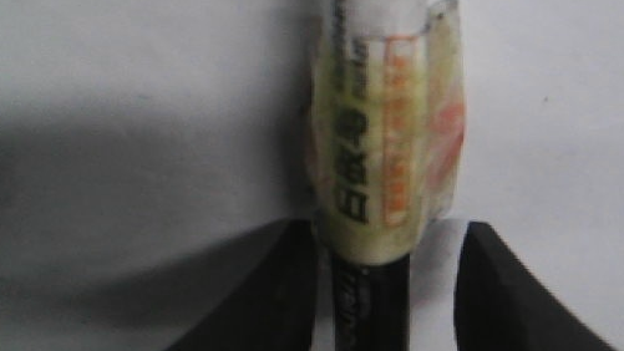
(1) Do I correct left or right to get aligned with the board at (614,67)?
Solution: To reach the board at (614,67), the hand has to go right.
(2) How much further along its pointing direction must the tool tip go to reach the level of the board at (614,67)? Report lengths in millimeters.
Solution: In the gripper's forward direction, the gap from the tips to the board at (614,67) measures 18 mm.
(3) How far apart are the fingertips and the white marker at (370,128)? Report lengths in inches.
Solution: The separation between the fingertips and the white marker at (370,128) measures 1.5 in.
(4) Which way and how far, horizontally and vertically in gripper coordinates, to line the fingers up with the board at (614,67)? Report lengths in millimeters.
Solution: To center the board at (614,67) on the tool axis, the gripper moves 45 mm right and 33 mm up.
